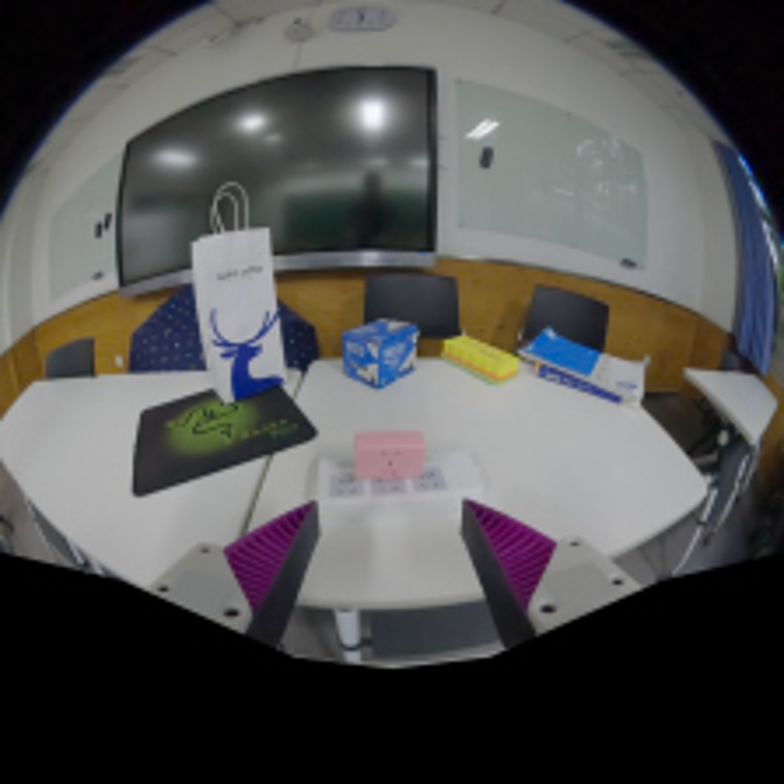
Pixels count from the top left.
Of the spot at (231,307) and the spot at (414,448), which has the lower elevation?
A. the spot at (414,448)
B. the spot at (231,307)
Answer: A
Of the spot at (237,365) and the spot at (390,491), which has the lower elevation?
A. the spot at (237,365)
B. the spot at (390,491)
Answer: B
